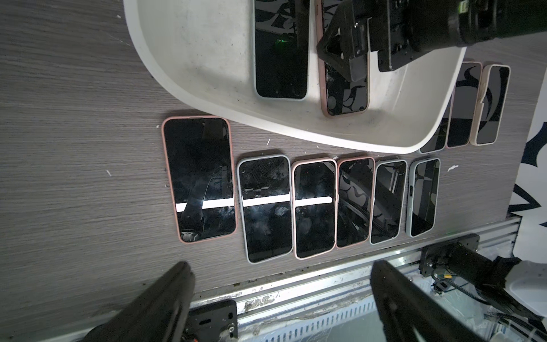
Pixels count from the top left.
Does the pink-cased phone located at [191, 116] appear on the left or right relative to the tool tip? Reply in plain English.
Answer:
Compared with the jaws, the pink-cased phone located at [191, 116] is off to the left.
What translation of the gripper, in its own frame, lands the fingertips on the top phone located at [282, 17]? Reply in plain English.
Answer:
In the end effector's own frame, reaching the top phone located at [282, 17] takes a move of 0.7 centimeters right, 13.4 centimeters up and 21.8 centimeters forward.
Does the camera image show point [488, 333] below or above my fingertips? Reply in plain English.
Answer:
In the camera image, point [488, 333] is below the fingertips.
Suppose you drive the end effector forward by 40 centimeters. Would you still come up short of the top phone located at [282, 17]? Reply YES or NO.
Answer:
NO.
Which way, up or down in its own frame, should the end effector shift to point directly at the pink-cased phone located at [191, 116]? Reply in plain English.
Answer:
In the gripper's frame, the vertical direction toward the pink-cased phone located at [191, 116] is up.
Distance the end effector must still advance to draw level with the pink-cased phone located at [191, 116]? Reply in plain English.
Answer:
Measured along the approach axis, the fingertips are short of the pink-cased phone located at [191, 116] by 15.8 centimeters.
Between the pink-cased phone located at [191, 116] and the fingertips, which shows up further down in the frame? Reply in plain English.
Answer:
The fingertips are further down in the frame.
